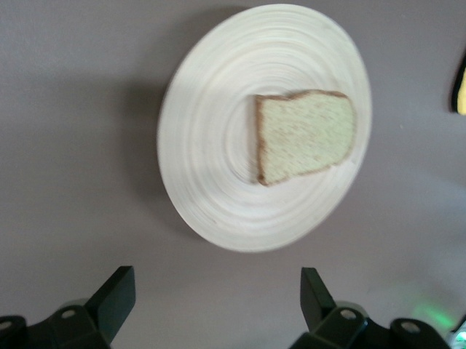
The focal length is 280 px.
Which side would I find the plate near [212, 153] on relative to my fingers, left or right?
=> left
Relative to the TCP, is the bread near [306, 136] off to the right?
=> Yes
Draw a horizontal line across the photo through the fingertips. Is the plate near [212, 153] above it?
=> Yes
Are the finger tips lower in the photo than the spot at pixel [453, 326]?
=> No
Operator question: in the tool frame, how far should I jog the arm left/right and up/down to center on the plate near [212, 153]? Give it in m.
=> left 0.018 and up 0.076
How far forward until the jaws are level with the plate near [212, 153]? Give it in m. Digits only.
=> 0.188
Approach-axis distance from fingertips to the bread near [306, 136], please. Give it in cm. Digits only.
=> 22.6
